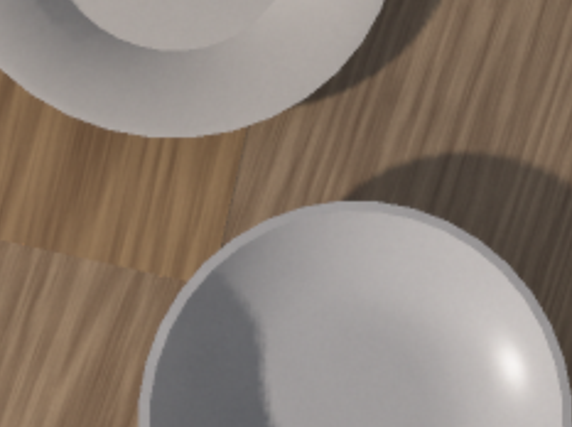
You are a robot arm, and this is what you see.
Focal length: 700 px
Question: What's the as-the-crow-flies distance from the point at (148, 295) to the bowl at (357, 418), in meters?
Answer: 0.076 meters

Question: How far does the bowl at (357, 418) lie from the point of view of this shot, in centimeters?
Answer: 21.2 centimeters

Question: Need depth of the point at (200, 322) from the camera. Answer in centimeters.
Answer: 20.1 centimeters

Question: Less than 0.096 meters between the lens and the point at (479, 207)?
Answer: No

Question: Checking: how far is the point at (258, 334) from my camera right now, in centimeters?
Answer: 21.3 centimeters

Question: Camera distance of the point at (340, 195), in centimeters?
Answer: 23.0 centimeters

